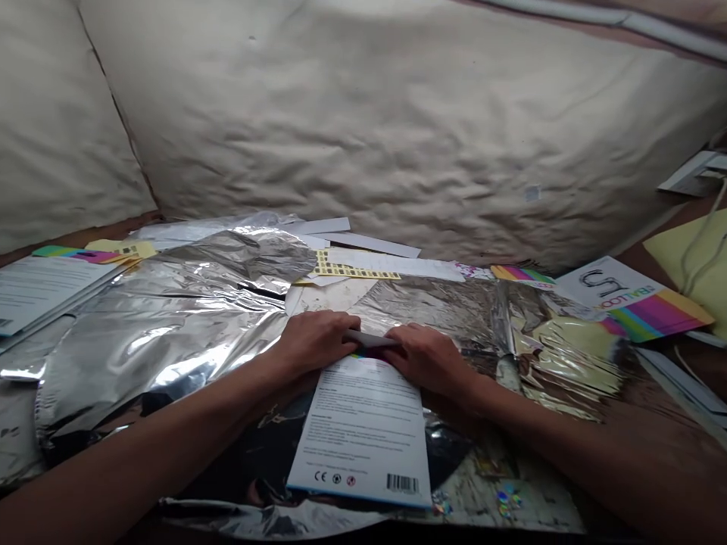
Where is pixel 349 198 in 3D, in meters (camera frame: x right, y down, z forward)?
(-0.033, -0.227, 0.550)

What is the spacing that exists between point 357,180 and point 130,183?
48.7 centimetres

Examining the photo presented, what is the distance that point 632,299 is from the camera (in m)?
0.554

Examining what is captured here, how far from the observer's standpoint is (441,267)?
2.148 feet

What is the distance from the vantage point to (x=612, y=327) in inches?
21.79

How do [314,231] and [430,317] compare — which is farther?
[314,231]

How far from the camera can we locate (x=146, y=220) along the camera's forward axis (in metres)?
0.566

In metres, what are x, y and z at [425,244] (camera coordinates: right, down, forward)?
(0.169, -0.099, 0.654)

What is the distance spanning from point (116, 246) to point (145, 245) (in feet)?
0.194

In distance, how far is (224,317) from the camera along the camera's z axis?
0.367 m

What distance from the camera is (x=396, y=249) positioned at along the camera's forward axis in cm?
64.7

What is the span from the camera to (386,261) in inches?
24.86

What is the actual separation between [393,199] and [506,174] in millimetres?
233

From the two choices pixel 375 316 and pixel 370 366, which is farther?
pixel 375 316

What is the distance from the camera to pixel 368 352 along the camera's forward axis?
0.357m

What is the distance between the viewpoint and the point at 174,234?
0.516 meters

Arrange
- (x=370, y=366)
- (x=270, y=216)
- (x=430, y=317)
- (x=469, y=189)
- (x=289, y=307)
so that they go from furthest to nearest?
(x=270, y=216)
(x=469, y=189)
(x=430, y=317)
(x=289, y=307)
(x=370, y=366)

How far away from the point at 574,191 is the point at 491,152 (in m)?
0.225

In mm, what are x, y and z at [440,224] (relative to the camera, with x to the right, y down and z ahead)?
(189, -156, 592)

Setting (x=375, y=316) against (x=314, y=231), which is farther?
(x=314, y=231)

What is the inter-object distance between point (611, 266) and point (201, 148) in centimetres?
101.8

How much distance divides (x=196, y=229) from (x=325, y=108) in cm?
42.6

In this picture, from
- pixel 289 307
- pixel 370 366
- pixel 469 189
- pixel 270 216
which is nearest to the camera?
pixel 370 366
